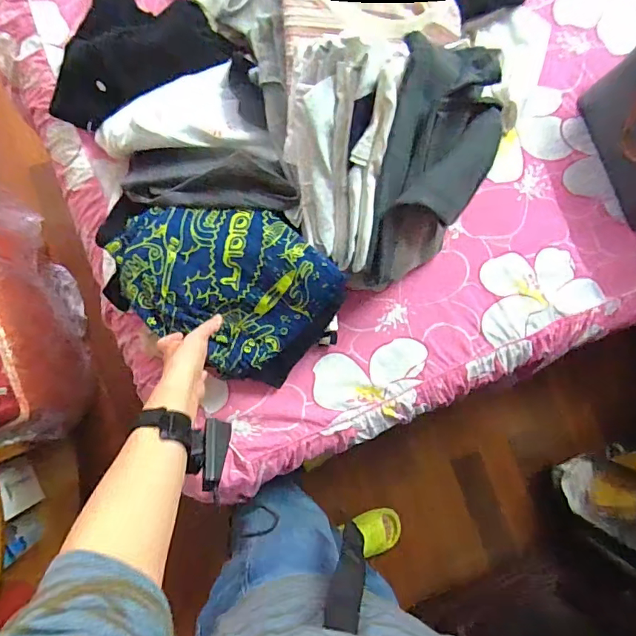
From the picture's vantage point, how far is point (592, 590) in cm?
126.9

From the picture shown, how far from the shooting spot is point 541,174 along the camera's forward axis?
814mm

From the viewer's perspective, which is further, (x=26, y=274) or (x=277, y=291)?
(x=26, y=274)

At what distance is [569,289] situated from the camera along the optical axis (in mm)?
811

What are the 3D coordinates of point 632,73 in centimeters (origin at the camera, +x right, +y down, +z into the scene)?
(47.1, -36.7, 70.3)

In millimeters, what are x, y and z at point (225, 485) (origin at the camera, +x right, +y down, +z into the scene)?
(-147, 268, 749)

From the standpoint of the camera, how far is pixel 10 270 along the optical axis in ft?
3.605

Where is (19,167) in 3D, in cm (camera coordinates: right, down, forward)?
(-89.6, -45.3, 141.0)

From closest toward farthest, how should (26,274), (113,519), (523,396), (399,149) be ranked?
1. (113,519)
2. (399,149)
3. (26,274)
4. (523,396)

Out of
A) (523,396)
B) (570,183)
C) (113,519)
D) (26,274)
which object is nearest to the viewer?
(113,519)

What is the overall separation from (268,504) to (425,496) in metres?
0.702

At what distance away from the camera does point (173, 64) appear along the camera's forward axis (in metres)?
0.706

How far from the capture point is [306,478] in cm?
129.3

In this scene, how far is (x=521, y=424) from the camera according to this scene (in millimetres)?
1457

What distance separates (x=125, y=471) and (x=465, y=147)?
55.1 cm

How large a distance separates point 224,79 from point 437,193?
1.161 feet

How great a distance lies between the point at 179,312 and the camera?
0.643 meters

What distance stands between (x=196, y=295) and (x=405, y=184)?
0.314m

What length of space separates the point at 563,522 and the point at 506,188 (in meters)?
1.048

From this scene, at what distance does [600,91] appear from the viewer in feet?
2.551

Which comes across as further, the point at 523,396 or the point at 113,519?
the point at 523,396

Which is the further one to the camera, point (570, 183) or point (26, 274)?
point (26, 274)

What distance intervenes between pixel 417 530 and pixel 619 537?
497mm
